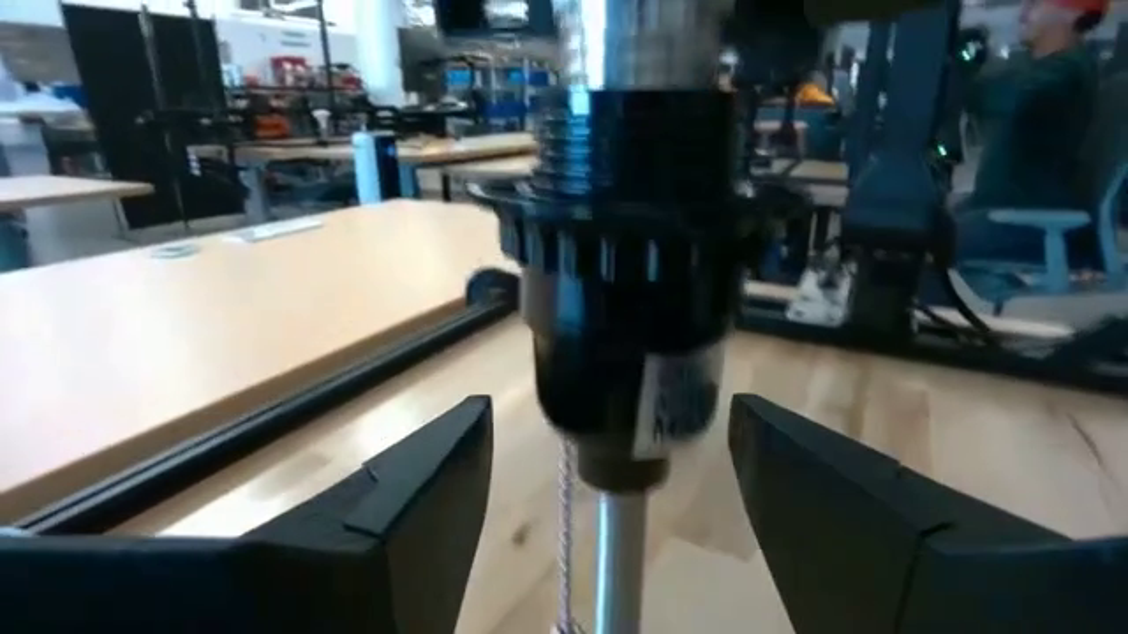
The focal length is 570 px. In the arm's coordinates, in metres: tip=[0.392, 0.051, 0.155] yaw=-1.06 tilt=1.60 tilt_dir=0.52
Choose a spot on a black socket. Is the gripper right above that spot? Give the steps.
Black socket: at (633, 300)
Where the gripper would land: (620, 421)
Error right in the image ≈ 0.000 m
Error up in the image ≈ -0.012 m (as if seen from straight overhead; perspective puts the point's pixel above the landing spot)
Image right, in the arm's axes = (cos(yaw), sin(yaw)) = (cos(-1.06), sin(-1.06)) = (0.489, -0.872)
Image up, in the arm's axes = (-sin(yaw), cos(yaw)) = (0.872, 0.489)
Move = error right * image right + error up * image up = 0.000 * (0.489, -0.872) + (-0.012) * (0.872, 0.489) = (-0.010, -0.006) m
Goal = tip + move = (0.392, 0.051) + (-0.010, -0.006) = (0.382, 0.045) m
Distance to move = sqrt((-0.010)^2 + (-0.006)^2) = 0.012 m
Lined up (within 0.02 m)? 0.012 < 0.02, so yes
